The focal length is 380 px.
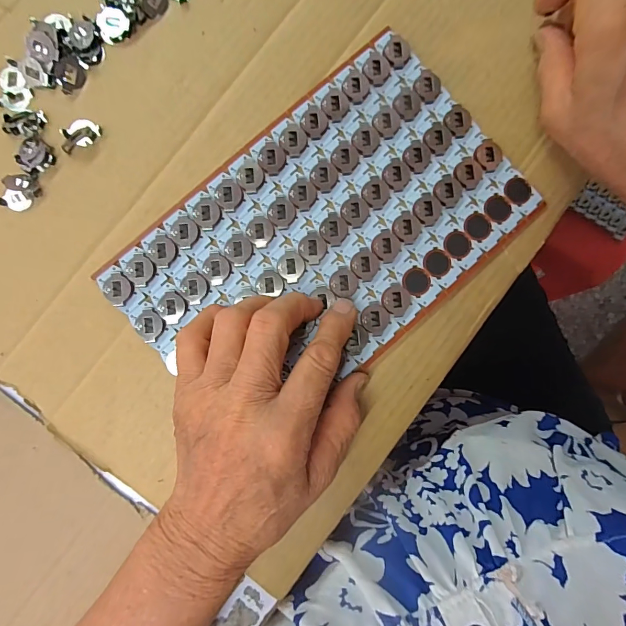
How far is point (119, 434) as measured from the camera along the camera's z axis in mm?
239

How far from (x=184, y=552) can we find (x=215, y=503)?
0.030 meters

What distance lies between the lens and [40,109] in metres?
0.246

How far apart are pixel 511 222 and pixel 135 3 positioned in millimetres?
281

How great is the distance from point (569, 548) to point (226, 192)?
27.2cm

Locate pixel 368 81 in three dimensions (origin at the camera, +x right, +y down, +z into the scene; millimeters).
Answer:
(36, -149, 248)

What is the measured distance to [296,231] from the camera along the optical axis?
246 mm

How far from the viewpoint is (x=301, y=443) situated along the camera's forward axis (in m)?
0.184

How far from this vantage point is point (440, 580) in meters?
0.200

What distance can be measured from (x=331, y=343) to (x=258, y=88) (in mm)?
175

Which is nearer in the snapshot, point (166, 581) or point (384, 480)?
point (166, 581)

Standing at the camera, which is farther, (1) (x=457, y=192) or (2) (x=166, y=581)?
(1) (x=457, y=192)

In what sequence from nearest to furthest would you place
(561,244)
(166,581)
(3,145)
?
(166,581), (3,145), (561,244)

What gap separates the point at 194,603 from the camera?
19.1 cm

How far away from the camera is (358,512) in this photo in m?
0.263

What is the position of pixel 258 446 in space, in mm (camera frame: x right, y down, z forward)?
(-25, 62, 178)

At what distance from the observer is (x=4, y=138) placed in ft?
0.791

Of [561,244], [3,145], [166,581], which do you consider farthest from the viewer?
[561,244]

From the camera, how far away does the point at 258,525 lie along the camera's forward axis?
0.636ft

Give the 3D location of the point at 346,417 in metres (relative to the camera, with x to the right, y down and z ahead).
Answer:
(0.019, 0.060, 0.220)

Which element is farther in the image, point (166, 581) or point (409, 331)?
point (409, 331)

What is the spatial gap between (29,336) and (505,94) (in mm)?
345

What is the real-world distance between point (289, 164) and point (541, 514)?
261 millimetres
